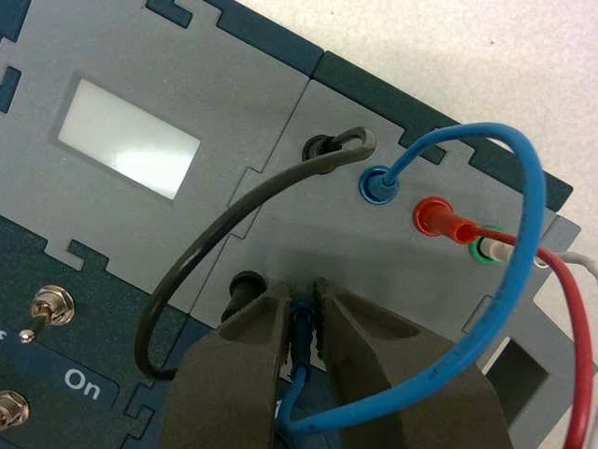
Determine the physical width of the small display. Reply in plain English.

Close to 2.5 cm.

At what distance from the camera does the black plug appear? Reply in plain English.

14.2 cm.

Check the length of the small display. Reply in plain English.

close to 4.9 cm

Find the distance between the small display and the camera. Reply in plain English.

The camera is 14.4 cm from the small display.

